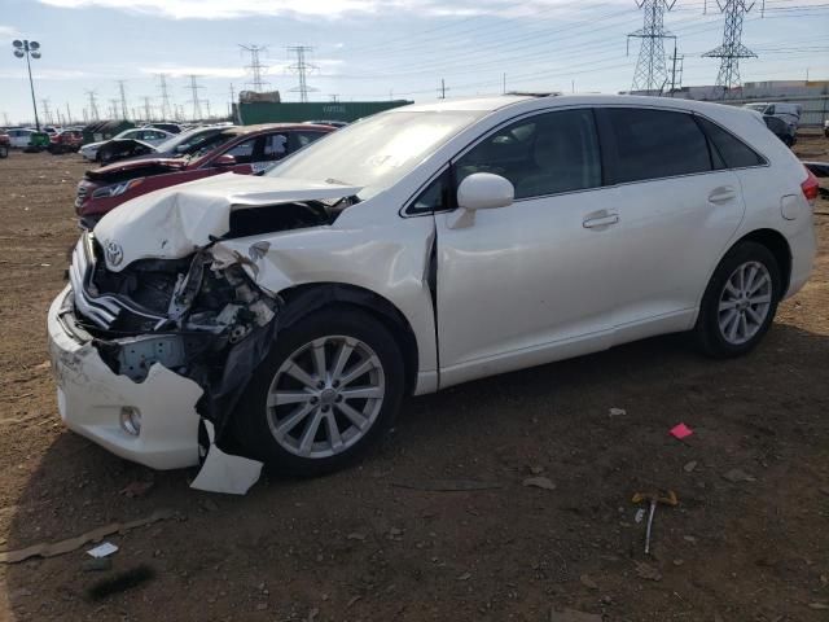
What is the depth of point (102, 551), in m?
2.91
